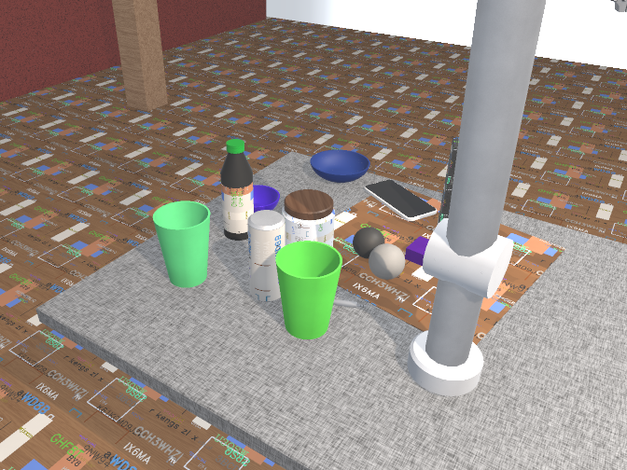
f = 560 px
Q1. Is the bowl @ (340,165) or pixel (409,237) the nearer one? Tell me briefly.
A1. Pixel (409,237), I think.

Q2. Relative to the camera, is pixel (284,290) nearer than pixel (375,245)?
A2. yes

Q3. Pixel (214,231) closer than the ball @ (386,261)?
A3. no

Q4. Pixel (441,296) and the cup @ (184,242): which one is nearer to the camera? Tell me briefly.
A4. Closer: pixel (441,296)

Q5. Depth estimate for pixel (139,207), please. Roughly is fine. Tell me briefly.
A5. 250 cm or so.

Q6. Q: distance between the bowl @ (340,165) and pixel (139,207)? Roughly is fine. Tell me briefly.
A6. Approximately 153 cm.

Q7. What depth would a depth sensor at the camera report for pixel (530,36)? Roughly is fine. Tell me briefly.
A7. Somewhere near 46 cm.

